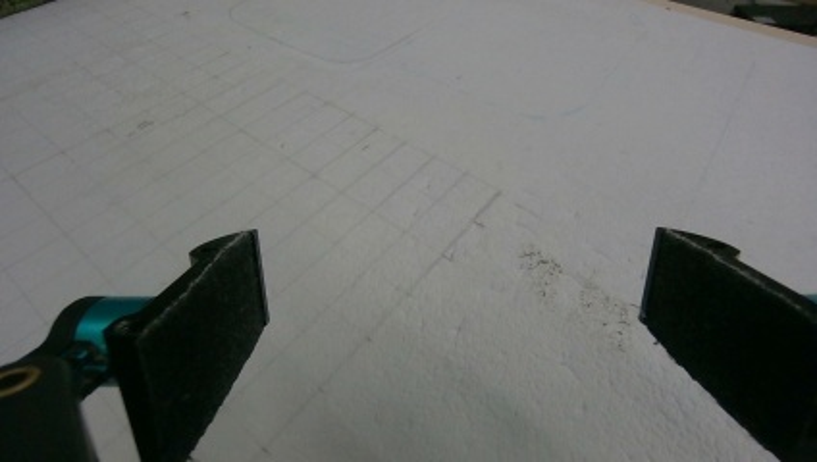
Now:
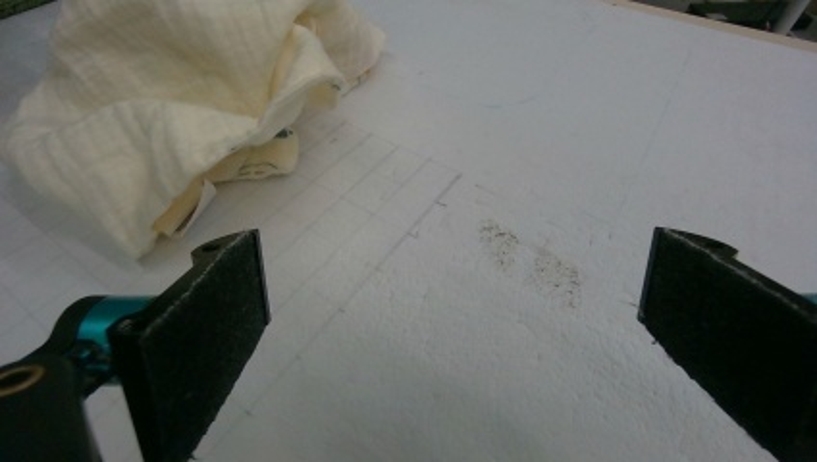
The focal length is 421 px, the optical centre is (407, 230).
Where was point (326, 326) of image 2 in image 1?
[352, 356]
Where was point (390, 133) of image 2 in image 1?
[425, 142]
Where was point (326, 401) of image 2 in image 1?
[349, 442]
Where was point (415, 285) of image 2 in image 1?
[448, 315]
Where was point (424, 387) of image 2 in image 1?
[457, 434]
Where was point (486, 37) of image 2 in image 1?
[529, 40]
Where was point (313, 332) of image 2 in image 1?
[337, 361]
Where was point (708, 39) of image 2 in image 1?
[774, 49]
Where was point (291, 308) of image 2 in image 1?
[315, 333]
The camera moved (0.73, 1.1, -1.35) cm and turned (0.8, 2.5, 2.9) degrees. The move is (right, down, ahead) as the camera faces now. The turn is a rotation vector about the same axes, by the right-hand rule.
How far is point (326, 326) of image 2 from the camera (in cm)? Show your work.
Same point in image 1: (352, 356)
Lens distortion: small
Without the rotation = (352, 356) rotated by (-0.8, -2.5, -2.9) degrees = (340, 366)
Parallax in y = 366 − 326 = 40 px
Pixels from centre = 366 − 230 = 136 px
Depth = (focal length × move down − pixels from centre × move ahead) ÷ parallax = (421 × 1.1 − 136 × (-1.35)) ÷ 40 = (463.1 − (-183.6)) ÷ 40 = 646.7 ÷ 40 = 16.2 cm
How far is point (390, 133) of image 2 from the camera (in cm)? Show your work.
Same point in image 1: (425, 142)
Lens distortion: small
Without the rotation = (425, 142) rotated by (-0.8, -2.5, -2.9) degrees = (402, 148)
Parallax in y = 148 − 133 = 15 px
Pixels from centre = 148 − 230 = -82 px
Depth = (focal length × move down − pixels from centre × move ahead) ÷ parallax = (421 × 1.1 − (-82) × (-1.35)) ÷ 15 = (463.1 − 110.7) ÷ 15 = 352.4 ÷ 15 = 23.5 cm
